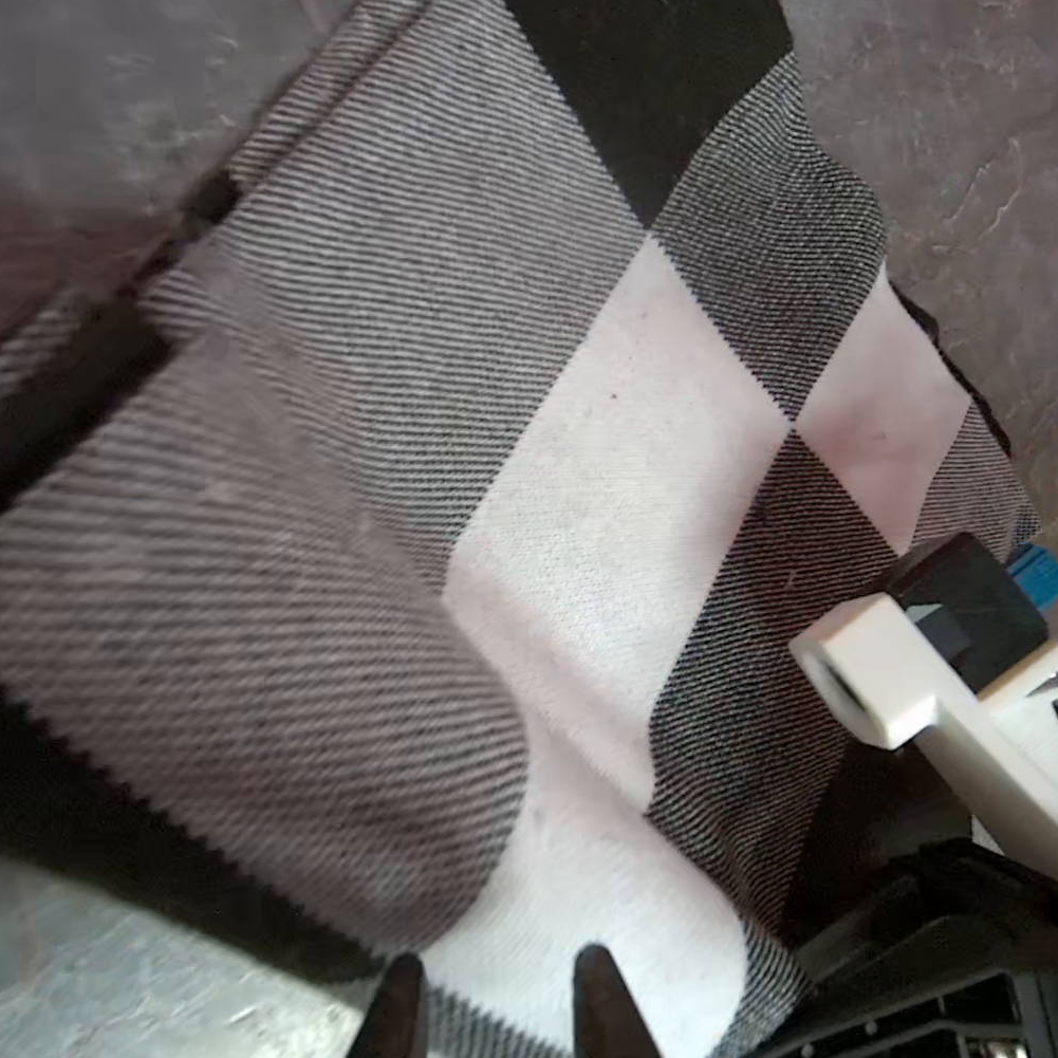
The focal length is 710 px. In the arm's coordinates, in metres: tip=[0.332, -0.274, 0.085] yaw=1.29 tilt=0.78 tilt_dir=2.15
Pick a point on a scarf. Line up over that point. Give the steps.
Scarf: pixel (375, 447)
Going straight down, the gripper lands at: (326, 859)
Gap right in the picture ≈ 0.007 m
Gap up in the picture ≈ 0.085 m
Picture right, in the arm's axes = (cos(yaw), sin(yaw)) = (cos(1.29), sin(1.29)) = (0.277, 0.961)
Picture up, in the arm's axes = (-sin(yaw), cos(yaw)) = (-0.961, 0.277)
Move = gap right × picture right + gap up × picture up = 0.007 × (0.277, 0.961) + 0.085 × (-0.961, 0.277) = (-0.080, 0.030) m
Target = tip + move = (0.332, -0.274) + (-0.080, 0.030) = (0.252, -0.244) m
Length of the move = √((-0.080)² + 0.030²) = 0.085 m
Lined up before the move (within 0.02 m)? 0.085 ≥ 0.02, so no
